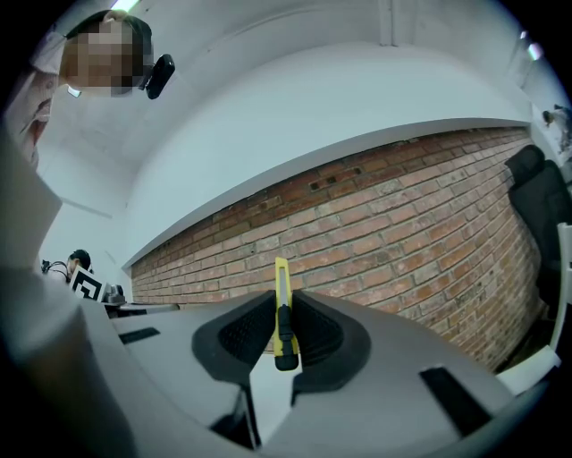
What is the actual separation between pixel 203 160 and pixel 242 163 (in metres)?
0.337

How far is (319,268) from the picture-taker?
0.464 m

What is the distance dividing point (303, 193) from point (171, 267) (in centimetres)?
99.7

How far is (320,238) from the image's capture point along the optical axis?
0.487 metres

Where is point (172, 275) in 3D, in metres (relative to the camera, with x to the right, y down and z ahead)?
(-0.778, 0.335, 0.727)

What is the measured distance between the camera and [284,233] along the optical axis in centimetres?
53.9

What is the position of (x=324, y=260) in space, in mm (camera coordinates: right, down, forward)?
(134, 121, 462)

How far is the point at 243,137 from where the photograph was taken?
57.7 centimetres

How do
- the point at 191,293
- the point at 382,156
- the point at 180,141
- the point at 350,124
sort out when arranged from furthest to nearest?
the point at 180,141 → the point at 191,293 → the point at 382,156 → the point at 350,124

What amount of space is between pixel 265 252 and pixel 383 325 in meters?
0.518

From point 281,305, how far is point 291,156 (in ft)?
1.539

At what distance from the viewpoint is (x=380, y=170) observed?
1.532 ft

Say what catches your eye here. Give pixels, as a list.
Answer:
- knife (282, 294)

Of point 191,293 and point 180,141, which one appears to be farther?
point 180,141

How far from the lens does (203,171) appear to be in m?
0.618

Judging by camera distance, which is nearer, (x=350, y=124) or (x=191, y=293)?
(x=350, y=124)

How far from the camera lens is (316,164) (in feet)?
1.637

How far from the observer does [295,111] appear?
51.3 cm
